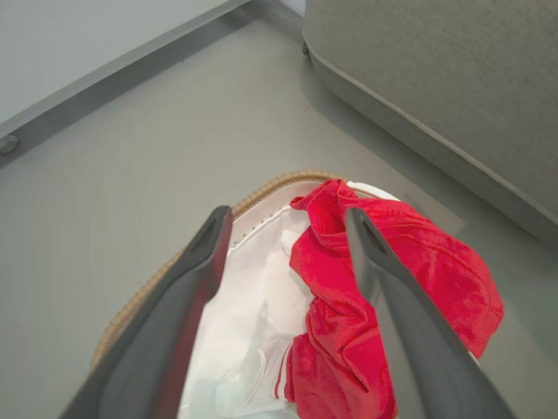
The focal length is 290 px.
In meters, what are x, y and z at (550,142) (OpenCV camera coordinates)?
(0.268, -0.066, 0.268)

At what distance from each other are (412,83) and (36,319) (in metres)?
0.582

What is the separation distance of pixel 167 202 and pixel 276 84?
1.016ft

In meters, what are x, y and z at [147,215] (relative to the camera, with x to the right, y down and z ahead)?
(-0.202, 0.008, 0.439)

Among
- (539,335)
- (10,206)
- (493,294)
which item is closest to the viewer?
(493,294)

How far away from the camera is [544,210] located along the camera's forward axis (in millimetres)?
310

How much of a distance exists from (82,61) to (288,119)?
35.6 cm

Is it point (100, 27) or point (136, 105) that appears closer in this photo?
point (100, 27)

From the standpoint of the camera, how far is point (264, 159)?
19.07 inches

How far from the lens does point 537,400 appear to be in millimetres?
332

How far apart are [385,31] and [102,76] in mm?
475

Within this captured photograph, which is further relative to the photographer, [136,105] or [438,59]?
[136,105]

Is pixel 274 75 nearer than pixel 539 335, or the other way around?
pixel 539 335

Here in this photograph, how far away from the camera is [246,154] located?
1.602 feet

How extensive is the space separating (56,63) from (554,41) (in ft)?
2.055

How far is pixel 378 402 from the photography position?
0.695 ft

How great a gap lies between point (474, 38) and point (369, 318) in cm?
28.2

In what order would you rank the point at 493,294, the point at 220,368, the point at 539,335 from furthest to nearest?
the point at 539,335 → the point at 220,368 → the point at 493,294

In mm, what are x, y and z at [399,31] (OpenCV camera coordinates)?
(135, -199, 317)

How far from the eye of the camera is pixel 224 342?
311mm

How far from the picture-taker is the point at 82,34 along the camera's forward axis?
1.441 feet

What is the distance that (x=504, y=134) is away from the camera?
297mm

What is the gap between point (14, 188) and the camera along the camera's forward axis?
45.7 centimetres
